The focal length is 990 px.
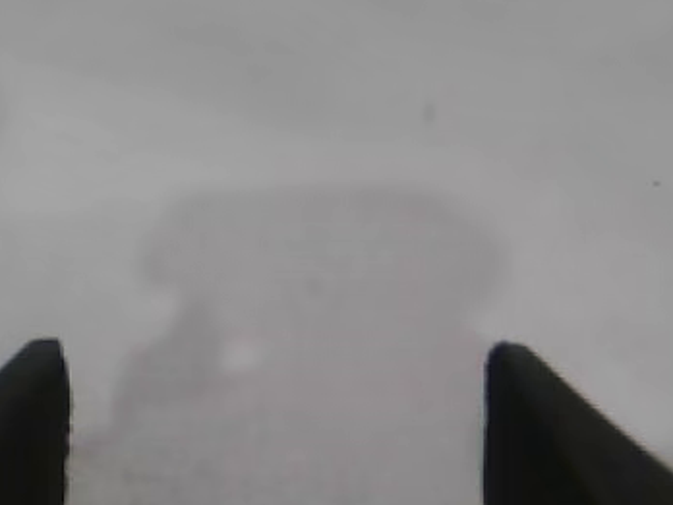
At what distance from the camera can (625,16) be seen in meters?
0.248

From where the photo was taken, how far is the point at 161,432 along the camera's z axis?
23.8 cm

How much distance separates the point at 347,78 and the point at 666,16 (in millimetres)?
80

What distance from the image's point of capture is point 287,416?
238 millimetres

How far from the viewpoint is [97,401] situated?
23.9cm

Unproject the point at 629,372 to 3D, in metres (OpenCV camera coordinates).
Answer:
(0.067, 0.027, 0.238)

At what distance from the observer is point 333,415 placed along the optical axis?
23.7cm

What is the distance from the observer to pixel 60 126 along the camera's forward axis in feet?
0.810

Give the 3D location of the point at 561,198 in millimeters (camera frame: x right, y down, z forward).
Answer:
(54, -13, 243)

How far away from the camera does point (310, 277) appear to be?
0.241 metres

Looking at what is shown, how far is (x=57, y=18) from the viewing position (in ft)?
0.822

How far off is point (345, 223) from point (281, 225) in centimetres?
1.6

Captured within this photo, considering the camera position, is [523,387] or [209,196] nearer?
[523,387]

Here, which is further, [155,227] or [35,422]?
[155,227]

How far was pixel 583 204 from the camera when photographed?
243 millimetres

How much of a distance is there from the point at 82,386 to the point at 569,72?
0.464 feet

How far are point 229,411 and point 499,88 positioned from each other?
0.103m

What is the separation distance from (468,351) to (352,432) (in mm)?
33

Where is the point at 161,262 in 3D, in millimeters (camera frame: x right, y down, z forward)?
(-43, 2, 242)

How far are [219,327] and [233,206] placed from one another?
3.0 centimetres

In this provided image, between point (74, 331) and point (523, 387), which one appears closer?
point (523, 387)
